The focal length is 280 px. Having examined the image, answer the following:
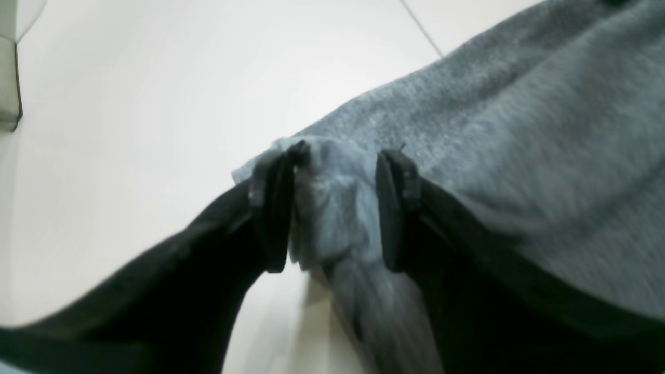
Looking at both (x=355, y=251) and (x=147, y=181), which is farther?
(x=147, y=181)

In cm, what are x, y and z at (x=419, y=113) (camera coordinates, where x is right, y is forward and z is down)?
(4.1, 14.2, -3.9)

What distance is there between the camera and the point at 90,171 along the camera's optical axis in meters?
0.214

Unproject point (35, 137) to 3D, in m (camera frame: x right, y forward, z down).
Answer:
(-0.262, 0.238, -0.045)

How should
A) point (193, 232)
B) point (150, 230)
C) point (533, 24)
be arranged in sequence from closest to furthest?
1. point (193, 232)
2. point (533, 24)
3. point (150, 230)

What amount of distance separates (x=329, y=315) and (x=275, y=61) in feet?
0.512

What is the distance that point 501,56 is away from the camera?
0.452 ft

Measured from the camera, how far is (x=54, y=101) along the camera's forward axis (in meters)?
0.237

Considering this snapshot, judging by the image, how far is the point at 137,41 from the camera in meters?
0.217

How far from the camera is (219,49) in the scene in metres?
0.194

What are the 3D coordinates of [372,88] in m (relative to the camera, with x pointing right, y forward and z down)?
(0.019, 0.157, -0.056)

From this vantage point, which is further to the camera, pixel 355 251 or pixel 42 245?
pixel 42 245

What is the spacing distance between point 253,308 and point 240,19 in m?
0.188

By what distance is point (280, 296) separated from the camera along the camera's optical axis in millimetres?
159

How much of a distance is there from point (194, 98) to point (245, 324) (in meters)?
0.152

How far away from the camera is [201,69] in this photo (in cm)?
19.6

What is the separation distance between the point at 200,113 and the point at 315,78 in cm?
8.4

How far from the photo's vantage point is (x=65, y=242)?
0.212 metres

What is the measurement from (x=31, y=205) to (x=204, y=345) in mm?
274

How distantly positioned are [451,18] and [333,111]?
3.21 inches

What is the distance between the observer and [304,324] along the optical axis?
0.153 metres

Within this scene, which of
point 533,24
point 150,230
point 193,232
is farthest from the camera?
point 150,230
